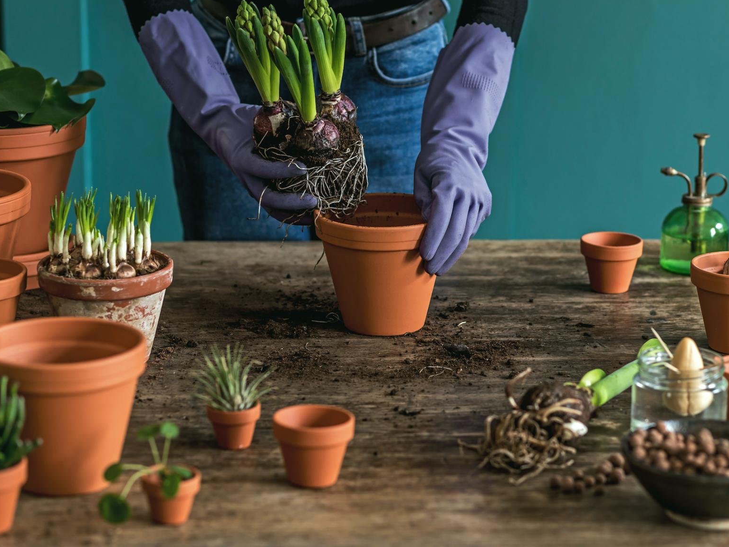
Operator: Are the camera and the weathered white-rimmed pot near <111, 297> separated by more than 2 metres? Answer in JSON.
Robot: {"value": false}
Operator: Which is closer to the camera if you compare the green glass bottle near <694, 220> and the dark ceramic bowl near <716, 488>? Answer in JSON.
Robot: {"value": "dark ceramic bowl"}
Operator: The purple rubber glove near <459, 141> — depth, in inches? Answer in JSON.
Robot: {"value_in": 67.5}
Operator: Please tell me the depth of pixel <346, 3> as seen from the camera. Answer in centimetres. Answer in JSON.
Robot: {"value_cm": 197.0}
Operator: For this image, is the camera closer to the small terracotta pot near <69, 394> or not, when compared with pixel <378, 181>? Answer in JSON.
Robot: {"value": true}
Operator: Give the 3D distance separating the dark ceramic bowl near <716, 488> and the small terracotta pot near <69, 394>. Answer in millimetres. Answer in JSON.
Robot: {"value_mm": 529}
